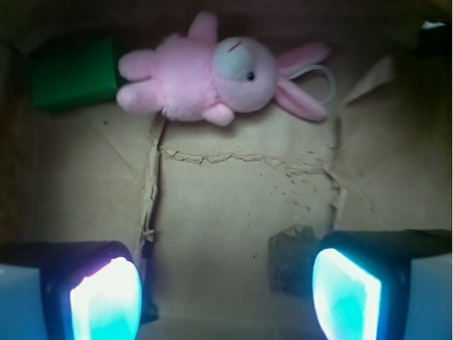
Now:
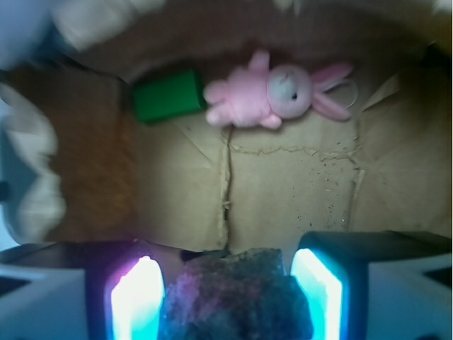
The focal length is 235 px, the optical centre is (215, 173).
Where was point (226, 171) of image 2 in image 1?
[153, 184]
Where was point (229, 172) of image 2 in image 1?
[157, 186]
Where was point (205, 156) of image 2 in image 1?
[127, 162]
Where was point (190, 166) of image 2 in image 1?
[103, 177]
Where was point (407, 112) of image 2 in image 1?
[399, 114]
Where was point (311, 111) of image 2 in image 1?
[274, 106]
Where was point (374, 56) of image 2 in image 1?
[355, 40]
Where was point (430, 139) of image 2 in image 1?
[428, 151]
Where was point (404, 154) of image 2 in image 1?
[396, 169]
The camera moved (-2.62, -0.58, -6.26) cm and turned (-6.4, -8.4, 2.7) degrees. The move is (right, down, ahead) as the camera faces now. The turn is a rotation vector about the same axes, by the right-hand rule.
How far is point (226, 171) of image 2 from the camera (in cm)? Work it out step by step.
Same point in image 1: (153, 184)
Lens distortion: small
Without the rotation = (153, 184) rotated by (6.4, 8.4, -2.7) degrees = (189, 160)
Parallax in x = 189 − 226 = -37 px
Pixels from centre = 189 − 215 = -26 px
Depth = (focal length × move right − pixels from centre × move ahead) / parallax = (235 × (-2.62) − (-26) × (-6.26)) / (-37) = (-615.7 − 162.76) / (-37) = -778.46 / (-37) = 21.0 cm
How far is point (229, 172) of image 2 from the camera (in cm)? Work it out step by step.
Same point in image 1: (157, 186)
Lens distortion: small
Without the rotation = (157, 186) rotated by (6.4, 8.4, -2.7) degrees = (193, 162)
Parallax in x = 193 − 229 = -36 px
Pixels from centre = 193 − 215 = -22 px
Depth = (focal length × move right − pixels from centre × move ahead) / parallax = (235 × (-2.62) − (-22) × (-6.26)) / (-36) = (-615.7 − 137.72) / (-36) = -753.42 / (-36) = 20.9 cm
